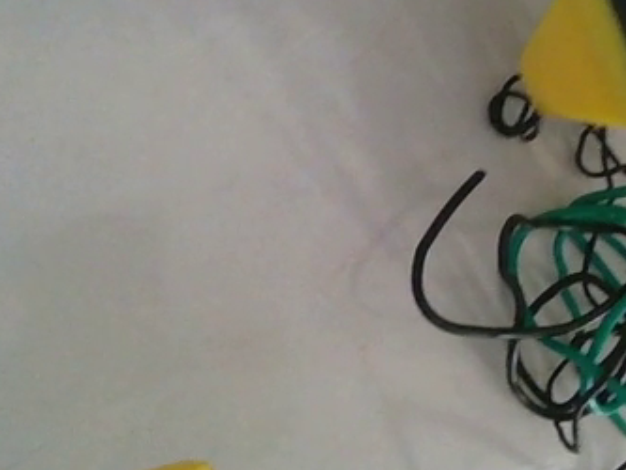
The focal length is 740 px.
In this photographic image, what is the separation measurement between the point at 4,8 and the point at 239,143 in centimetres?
5.7

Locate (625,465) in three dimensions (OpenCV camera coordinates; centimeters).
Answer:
(9.1, 6.8, 20.7)

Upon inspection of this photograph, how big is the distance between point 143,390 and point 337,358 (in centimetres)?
4.6

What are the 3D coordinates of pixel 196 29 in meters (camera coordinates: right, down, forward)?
(-0.027, -0.049, 0.180)

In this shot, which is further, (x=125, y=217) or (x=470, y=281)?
(x=470, y=281)

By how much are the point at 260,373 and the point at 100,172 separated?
5.9cm

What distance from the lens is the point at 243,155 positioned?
182 millimetres

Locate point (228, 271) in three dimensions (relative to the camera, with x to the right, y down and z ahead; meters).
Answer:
(-0.019, 0.009, 0.180)

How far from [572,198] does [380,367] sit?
0.075 metres

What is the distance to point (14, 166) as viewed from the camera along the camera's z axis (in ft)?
0.554

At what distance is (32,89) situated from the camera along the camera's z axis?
0.559 feet

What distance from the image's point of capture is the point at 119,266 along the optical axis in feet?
0.569

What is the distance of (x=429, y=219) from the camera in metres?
0.194

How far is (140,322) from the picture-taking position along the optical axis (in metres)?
0.174

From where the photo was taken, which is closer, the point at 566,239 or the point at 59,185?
the point at 59,185

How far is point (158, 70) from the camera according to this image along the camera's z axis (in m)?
0.177

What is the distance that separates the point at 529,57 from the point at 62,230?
0.359 feet

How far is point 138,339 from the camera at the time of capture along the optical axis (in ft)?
0.571

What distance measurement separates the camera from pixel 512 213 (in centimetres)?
20.0

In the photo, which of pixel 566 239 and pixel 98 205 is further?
pixel 566 239
